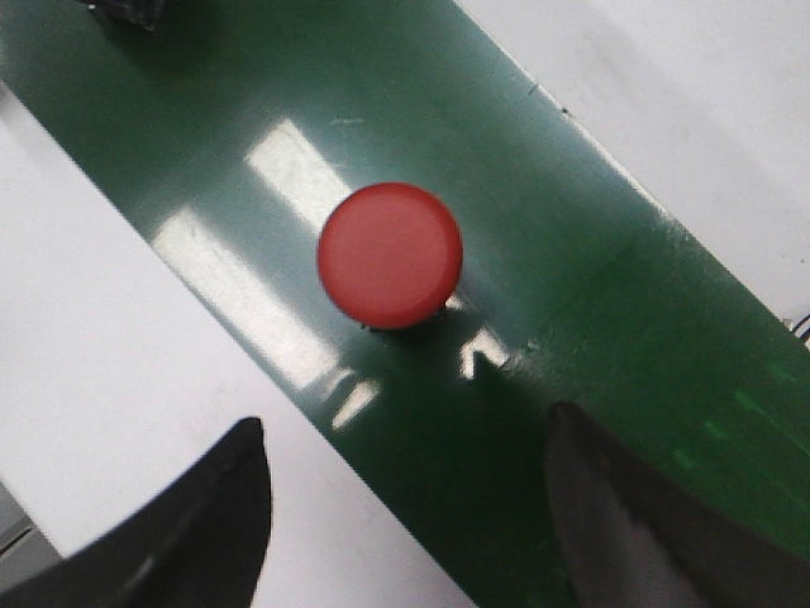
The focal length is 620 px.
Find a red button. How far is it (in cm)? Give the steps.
Position in the image: (389, 247)
Opposite edges: (358, 320), (423, 191)
Size in the image = √((423 − 358)² + (320 − 191)²) = 144 px
Real size ≈ 3.5 cm
Distance from the camera = focal length × real size ÷ size in the image = 620 × 3.5 ÷ 144 = 15.1 cm
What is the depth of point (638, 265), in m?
0.223
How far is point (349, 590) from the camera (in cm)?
29.1
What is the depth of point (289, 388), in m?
0.229
